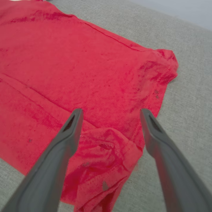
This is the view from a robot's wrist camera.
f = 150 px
- How far away from the viewer does pixel [53, 88] sit?
- 194 mm.
- What's the range from the camera to pixel [204, 13]?
- 401 mm.
- Work out how far the rumpled red cloth at [68, 58] is from the camera's viewpoint.
- 217 mm.
